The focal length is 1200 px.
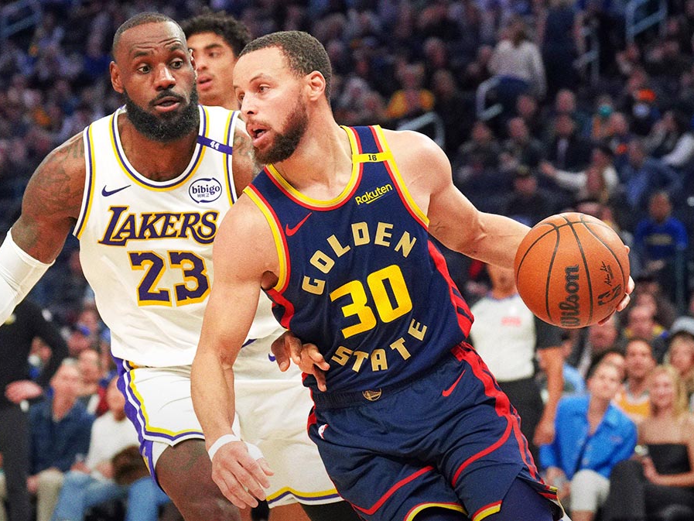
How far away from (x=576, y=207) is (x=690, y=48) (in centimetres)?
430

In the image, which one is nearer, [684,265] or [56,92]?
[684,265]

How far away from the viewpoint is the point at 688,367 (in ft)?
28.0

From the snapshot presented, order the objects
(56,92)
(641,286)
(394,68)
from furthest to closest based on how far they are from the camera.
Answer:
(56,92) → (394,68) → (641,286)

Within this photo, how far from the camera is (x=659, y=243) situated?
36.0ft

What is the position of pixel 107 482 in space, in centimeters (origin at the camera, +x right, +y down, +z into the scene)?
(-170, 157, 849)

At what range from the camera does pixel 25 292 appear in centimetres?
464

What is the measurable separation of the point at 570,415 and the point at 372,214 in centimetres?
465

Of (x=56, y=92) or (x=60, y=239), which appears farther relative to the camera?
(x=56, y=92)

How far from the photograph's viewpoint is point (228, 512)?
4001 millimetres

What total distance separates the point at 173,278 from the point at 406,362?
109 centimetres

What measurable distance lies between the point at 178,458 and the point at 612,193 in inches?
328

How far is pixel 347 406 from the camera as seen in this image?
3736mm

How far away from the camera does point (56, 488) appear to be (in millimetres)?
8792

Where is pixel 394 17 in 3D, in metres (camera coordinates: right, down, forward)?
(0.68, -3.45, 17.11)

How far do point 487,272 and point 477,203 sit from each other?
77.9 inches

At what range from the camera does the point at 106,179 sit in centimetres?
437

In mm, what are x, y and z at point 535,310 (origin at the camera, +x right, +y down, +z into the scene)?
(613, 164, 3953)

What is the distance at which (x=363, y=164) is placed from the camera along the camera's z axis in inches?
147

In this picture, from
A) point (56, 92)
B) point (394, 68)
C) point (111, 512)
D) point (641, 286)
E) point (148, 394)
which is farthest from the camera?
point (56, 92)

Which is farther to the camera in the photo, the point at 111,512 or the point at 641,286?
the point at 641,286

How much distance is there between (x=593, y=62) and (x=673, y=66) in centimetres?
137

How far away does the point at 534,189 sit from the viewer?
11755 mm
